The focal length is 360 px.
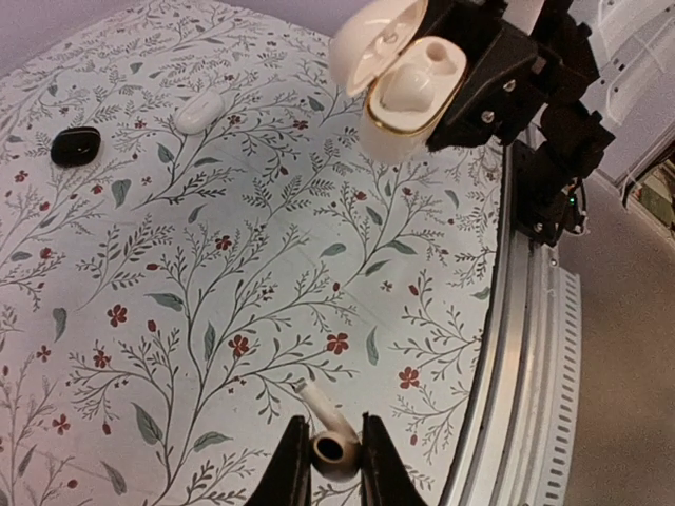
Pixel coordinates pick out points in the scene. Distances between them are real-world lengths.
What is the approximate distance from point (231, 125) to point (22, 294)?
0.878ft

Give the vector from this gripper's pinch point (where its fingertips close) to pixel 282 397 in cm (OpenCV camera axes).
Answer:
(-3.6, 5.2, 14.0)

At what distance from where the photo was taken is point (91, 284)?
237mm

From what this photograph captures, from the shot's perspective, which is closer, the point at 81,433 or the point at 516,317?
the point at 81,433

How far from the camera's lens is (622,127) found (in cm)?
48.8

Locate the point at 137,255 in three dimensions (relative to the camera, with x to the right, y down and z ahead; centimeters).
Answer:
(-15.8, 0.6, 26.1)

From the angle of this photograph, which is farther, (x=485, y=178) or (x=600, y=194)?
(x=600, y=194)

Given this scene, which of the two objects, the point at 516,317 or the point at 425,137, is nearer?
the point at 425,137

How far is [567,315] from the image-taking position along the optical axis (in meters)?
0.342

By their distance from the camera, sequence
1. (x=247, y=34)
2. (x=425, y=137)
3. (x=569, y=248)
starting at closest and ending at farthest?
(x=425, y=137) < (x=569, y=248) < (x=247, y=34)

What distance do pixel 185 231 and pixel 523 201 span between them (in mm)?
389

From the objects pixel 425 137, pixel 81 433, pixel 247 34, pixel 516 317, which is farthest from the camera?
pixel 247 34

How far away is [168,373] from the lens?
22.1cm

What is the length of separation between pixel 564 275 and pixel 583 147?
0.508ft

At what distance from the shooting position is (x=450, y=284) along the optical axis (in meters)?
0.324

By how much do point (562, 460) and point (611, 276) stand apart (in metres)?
0.285

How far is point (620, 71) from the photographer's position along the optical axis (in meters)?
0.266

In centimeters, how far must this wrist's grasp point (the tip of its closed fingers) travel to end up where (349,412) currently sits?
16.0

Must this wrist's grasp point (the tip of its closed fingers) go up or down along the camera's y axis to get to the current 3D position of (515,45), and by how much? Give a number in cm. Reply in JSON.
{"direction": "up", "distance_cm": 14.3}

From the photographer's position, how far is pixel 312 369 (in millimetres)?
251

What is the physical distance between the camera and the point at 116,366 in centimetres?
21.2

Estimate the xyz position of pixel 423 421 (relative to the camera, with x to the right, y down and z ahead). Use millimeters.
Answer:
(68, 132, 247)

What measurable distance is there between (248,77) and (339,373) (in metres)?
0.374

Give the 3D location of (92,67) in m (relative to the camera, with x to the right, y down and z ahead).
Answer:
(-0.330, -0.246, 0.373)

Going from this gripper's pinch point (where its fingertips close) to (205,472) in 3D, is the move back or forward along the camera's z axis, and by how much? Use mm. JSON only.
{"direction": "forward", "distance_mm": 98}

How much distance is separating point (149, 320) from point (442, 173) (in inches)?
13.68

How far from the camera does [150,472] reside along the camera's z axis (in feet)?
0.595
